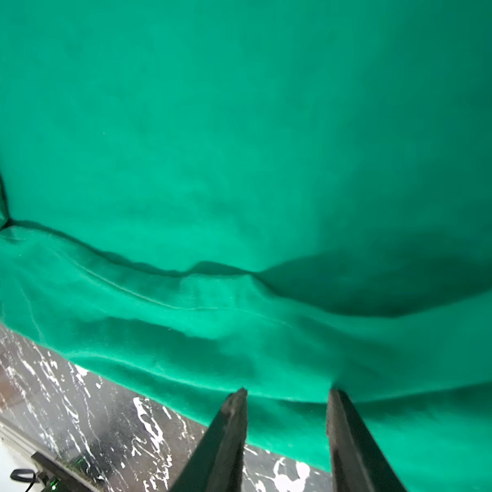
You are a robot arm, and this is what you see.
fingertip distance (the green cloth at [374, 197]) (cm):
7
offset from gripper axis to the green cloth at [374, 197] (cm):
right by 3; up by 6
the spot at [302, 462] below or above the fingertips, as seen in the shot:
below
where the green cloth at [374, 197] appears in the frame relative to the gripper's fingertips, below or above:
above
